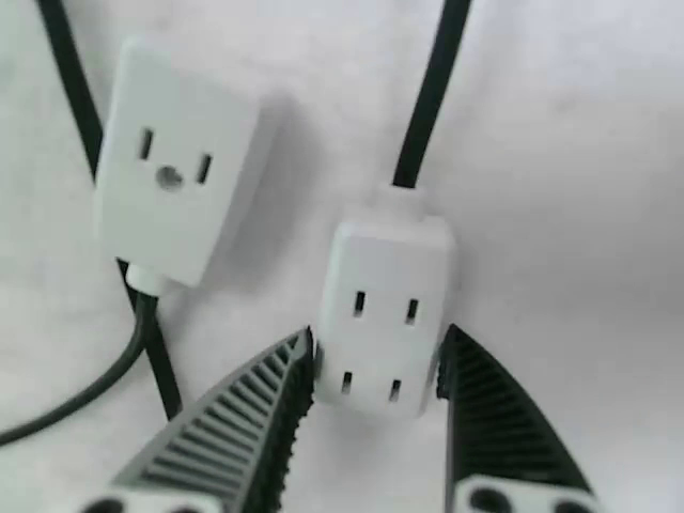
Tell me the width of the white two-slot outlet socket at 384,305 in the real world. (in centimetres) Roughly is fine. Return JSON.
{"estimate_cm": 3}
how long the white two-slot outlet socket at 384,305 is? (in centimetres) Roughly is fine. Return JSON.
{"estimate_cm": 6}
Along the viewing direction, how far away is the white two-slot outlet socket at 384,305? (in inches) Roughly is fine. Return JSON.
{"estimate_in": 4}
